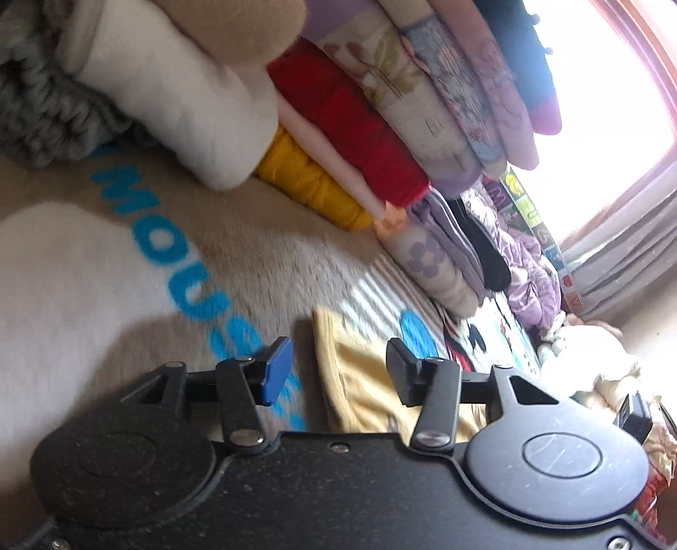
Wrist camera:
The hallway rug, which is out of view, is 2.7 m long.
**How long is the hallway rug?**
2.7 m

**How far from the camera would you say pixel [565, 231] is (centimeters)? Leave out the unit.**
160.9

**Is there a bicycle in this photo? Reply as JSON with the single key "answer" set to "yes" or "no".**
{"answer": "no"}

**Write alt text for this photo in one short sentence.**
A black gripper faces a pale yellow cloth on a fuzzy blanket, with a row of folded fabrics behind it.

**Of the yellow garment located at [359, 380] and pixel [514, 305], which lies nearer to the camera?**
yellow garment located at [359, 380]

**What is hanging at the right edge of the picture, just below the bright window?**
A curtain

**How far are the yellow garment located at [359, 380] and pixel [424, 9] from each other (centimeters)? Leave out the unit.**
25.6

